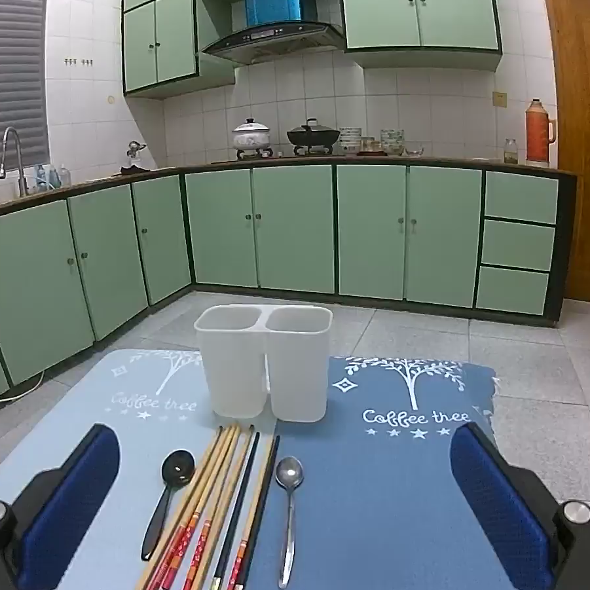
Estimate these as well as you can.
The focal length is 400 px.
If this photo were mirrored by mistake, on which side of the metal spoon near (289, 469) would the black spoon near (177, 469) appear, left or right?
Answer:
right
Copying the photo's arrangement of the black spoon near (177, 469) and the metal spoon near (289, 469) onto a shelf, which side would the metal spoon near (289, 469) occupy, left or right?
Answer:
right
